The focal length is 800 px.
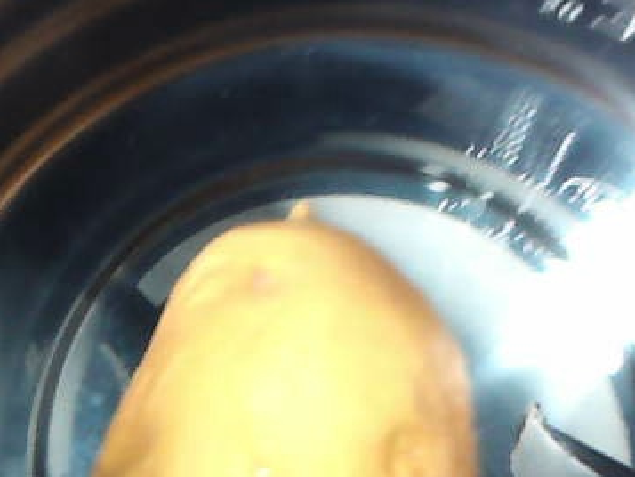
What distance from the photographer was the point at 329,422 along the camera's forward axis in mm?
109

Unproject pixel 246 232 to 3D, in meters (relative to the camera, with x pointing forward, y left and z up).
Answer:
(0.132, 0.012, 0.001)

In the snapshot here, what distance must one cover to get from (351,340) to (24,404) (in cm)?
9.8

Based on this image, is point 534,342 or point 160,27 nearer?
point 160,27

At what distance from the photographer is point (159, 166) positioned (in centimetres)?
18.2

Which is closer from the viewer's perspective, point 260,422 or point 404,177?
point 260,422

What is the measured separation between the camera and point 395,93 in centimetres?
17.5

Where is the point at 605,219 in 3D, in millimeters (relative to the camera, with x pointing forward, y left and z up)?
(168, -57, 4)

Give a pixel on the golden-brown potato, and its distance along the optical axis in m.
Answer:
(280,392), 0.110 m

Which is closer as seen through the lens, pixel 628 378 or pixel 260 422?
pixel 260 422

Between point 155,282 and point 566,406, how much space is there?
9.6cm

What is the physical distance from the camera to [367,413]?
0.110m

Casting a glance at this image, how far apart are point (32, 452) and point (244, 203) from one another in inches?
2.99

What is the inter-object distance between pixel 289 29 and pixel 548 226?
0.069 metres

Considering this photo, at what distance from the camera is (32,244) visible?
0.173 m

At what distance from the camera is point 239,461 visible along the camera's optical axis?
107 millimetres

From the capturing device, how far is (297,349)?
11.3 cm

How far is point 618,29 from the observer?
0.141 m
